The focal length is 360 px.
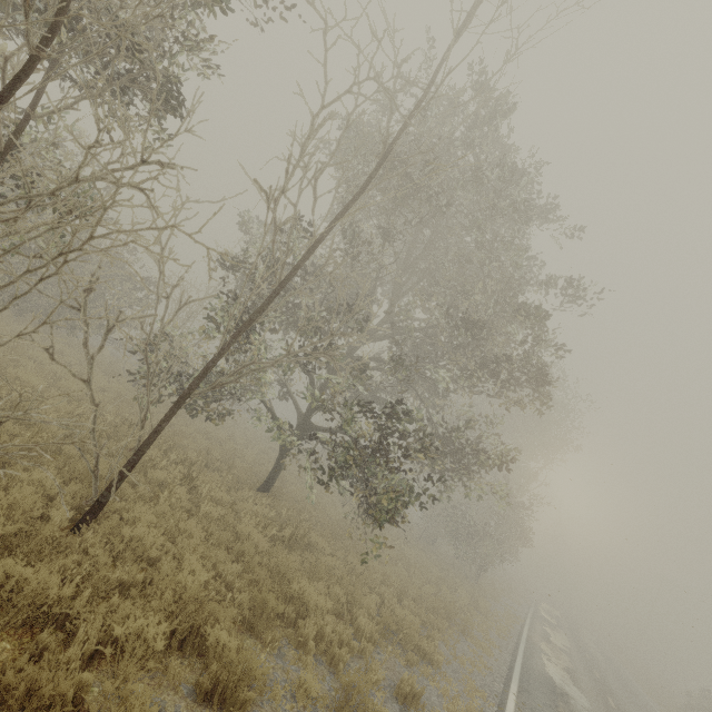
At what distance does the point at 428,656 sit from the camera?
355 inches

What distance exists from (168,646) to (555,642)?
25166 mm

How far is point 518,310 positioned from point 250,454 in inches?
565

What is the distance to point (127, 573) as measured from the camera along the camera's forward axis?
5.27 metres

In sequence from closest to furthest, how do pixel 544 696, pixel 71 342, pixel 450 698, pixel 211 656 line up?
pixel 211 656, pixel 450 698, pixel 544 696, pixel 71 342

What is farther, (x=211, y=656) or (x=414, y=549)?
(x=414, y=549)

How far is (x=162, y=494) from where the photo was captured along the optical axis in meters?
8.05

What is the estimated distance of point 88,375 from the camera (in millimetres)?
5684

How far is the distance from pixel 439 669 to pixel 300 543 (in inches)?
183

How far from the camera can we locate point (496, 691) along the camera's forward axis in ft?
31.8

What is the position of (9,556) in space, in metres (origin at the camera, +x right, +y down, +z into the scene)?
(-4.13, 2.40, 4.25)

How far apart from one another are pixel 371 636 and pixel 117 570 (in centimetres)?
559

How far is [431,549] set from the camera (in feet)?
86.8

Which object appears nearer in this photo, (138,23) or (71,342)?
(138,23)

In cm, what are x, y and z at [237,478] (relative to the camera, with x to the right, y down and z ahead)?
(-429, 445, 1288)

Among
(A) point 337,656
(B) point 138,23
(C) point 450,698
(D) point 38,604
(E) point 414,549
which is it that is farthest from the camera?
(E) point 414,549

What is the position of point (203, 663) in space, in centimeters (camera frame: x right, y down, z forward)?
(-205, 412, 477)

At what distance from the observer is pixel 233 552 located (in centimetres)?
791

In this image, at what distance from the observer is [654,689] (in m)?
28.2

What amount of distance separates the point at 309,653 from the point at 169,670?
271cm

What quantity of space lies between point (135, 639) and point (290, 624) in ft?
11.2

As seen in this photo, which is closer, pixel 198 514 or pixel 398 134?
pixel 398 134

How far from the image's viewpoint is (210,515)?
28.0 ft
